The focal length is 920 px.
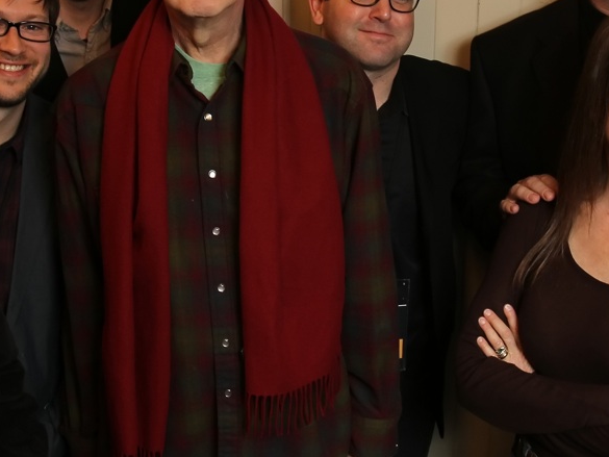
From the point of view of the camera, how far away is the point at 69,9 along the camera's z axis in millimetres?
2022

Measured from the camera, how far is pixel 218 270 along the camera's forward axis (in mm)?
1538

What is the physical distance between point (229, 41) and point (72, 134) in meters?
0.32

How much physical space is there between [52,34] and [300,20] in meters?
0.68

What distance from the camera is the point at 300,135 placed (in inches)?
59.4

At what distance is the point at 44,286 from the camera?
68.4 inches

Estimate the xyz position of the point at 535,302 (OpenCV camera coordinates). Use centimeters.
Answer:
(40, 13, 158)

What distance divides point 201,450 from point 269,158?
1.71ft

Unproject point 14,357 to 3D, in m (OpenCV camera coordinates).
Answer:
(-0.48, 0.21, 1.55)

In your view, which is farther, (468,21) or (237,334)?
(468,21)

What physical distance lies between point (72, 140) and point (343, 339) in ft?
1.95

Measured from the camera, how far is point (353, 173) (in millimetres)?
1601

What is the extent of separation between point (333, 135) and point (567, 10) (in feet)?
2.32

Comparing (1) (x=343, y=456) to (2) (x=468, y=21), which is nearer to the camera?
(1) (x=343, y=456)

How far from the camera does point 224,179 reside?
1.52m

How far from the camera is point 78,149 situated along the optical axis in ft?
5.15

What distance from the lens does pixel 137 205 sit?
4.91 ft

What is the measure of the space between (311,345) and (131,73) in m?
0.54

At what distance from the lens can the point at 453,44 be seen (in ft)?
7.09

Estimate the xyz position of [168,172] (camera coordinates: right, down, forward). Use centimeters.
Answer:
(-22, -9, 151)
